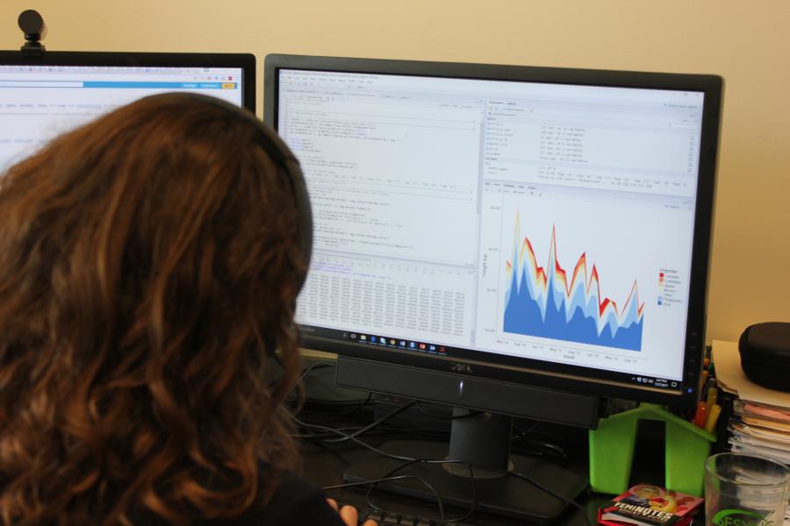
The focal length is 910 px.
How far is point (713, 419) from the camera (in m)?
1.07
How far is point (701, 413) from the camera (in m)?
1.08
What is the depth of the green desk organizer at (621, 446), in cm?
108.5
